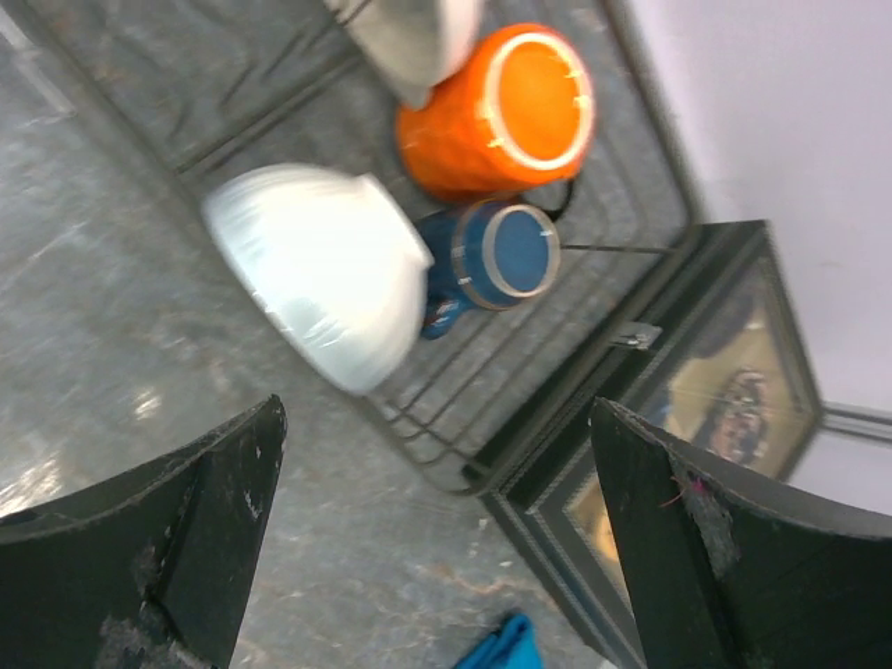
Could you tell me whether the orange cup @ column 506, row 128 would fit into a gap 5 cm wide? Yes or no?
no

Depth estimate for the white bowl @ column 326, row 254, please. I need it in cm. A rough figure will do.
22 cm

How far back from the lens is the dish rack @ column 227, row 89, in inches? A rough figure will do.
12 in

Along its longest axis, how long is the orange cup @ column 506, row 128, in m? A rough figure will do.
0.12 m

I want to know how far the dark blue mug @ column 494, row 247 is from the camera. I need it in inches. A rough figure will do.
11 in

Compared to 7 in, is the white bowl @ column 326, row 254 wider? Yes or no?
no

